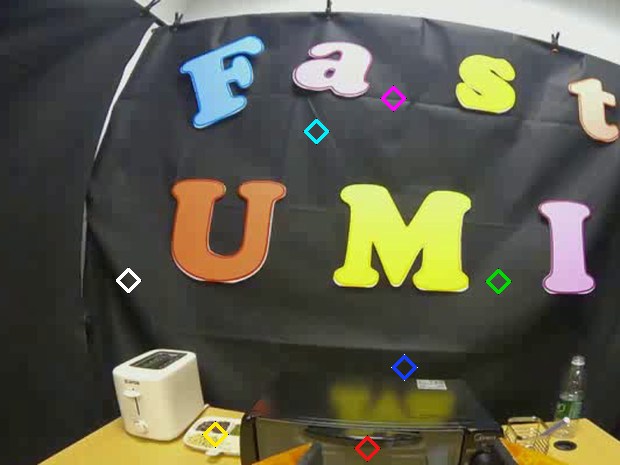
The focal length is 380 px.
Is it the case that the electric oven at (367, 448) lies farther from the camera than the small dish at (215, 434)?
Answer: No
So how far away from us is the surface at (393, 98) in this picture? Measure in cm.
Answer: Approximately 99 cm
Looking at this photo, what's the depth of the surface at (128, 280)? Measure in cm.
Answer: Approximately 92 cm
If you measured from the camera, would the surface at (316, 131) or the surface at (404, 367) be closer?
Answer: The surface at (404, 367)
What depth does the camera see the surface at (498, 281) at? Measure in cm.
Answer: Approximately 82 cm
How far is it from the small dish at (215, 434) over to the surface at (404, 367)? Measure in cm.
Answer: Approximately 48 cm
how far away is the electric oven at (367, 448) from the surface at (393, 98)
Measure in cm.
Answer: Approximately 98 cm
